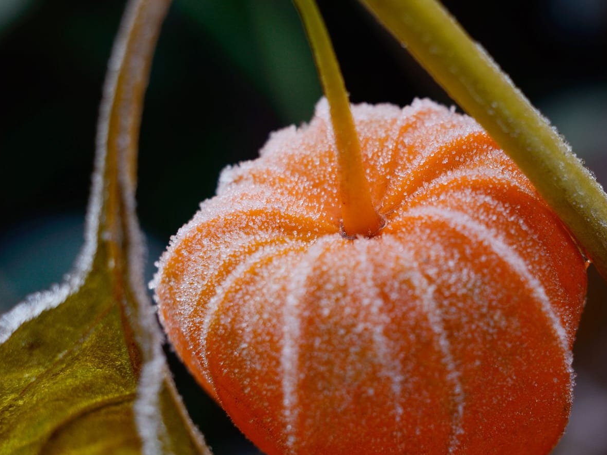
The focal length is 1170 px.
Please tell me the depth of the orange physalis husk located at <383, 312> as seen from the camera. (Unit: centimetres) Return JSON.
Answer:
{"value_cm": 11.7}
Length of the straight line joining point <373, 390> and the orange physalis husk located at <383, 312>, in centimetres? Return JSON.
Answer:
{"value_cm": 0.8}
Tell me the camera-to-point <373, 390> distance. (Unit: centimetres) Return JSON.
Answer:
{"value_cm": 11.7}
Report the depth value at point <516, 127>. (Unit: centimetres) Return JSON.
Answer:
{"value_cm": 12.3}
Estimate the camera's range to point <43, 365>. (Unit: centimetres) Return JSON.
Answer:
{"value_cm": 12.6}
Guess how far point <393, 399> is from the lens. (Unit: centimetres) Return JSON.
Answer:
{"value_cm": 11.8}
